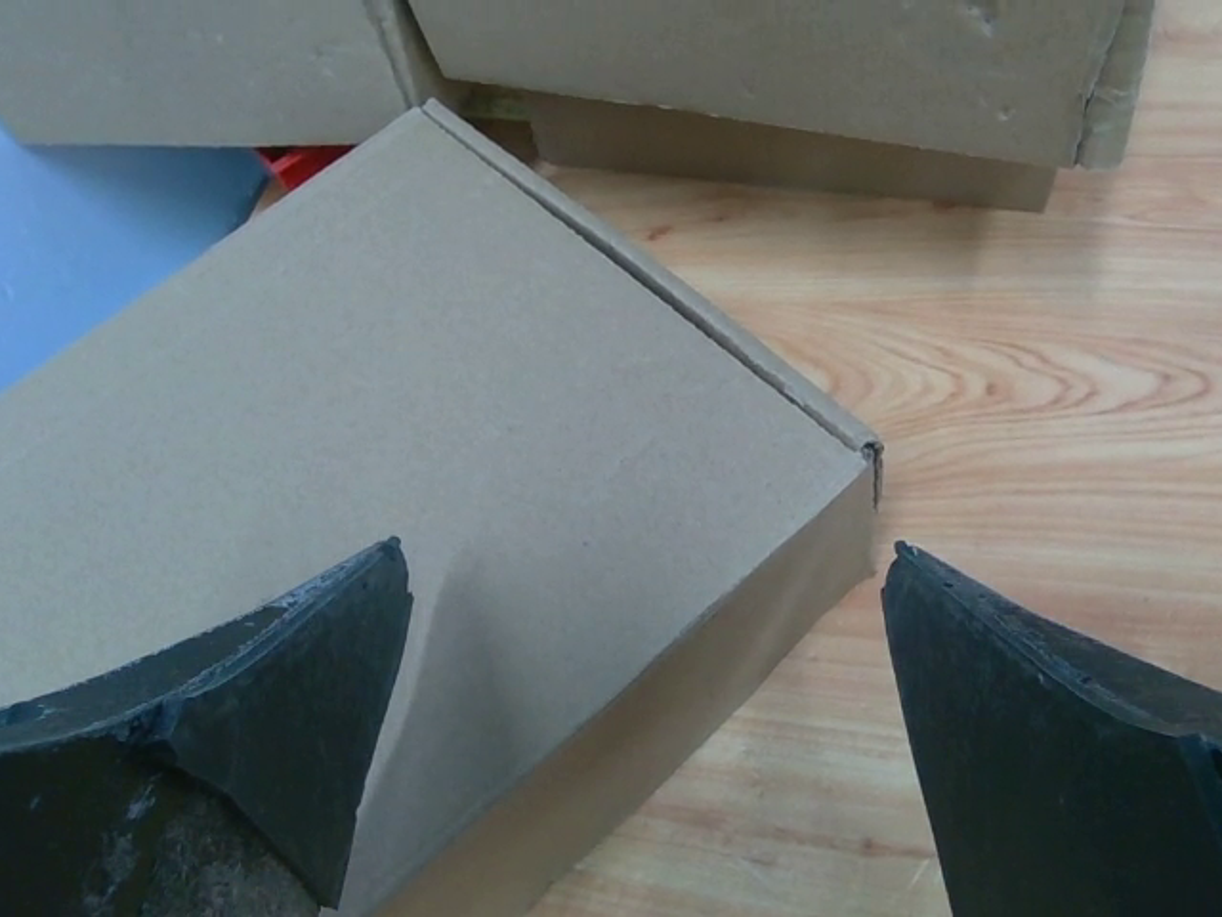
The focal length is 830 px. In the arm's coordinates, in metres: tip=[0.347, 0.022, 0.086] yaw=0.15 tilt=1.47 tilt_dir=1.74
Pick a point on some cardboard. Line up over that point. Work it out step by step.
Cardboard: pixel (188, 71)
Going straight down, the gripper lands at: (661, 590)
Offset right in the picture ≈ -0.149 m
Offset up in the picture ≈ 0.182 m
Picture right, in the arm's axes = (cos(yaw), sin(yaw)) = (cos(0.15), sin(0.15)) = (0.989, 0.149)
Picture up, in the arm's axes = (-sin(yaw), cos(yaw)) = (-0.149, 0.989)
Move = offset right * picture right + offset up * picture up = -0.149 * (0.989, 0.149) + 0.182 * (-0.149, 0.989) = (-0.174, 0.158) m
Goal = tip + move = (0.347, 0.022) + (-0.174, 0.158) = (0.173, 0.180) m
Distance to move = sqrt((-0.174)^2 + 0.158^2) = 0.235 m
Lined up before the move (within 0.02 m)? 0.235 >= 0.02, so no
